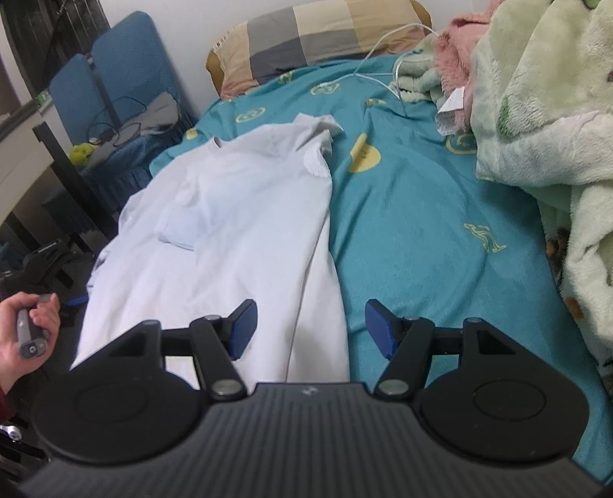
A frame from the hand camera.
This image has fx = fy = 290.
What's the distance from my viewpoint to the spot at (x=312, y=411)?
50 millimeters
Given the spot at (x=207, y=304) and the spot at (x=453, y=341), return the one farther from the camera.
the spot at (x=207, y=304)
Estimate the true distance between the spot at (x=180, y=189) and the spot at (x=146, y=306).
202 millimeters
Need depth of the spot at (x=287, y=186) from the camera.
318 millimeters
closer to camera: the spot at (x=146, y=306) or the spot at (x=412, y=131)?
the spot at (x=146, y=306)
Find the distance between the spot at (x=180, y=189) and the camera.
407 millimeters
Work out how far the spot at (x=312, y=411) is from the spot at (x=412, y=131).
446 millimeters
